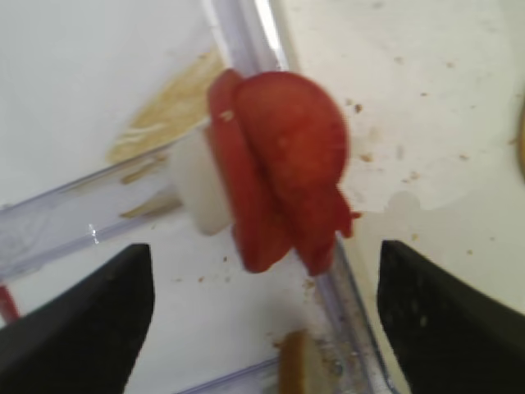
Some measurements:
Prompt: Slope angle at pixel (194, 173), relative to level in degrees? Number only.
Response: 59

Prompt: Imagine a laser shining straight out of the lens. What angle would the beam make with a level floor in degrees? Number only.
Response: 73

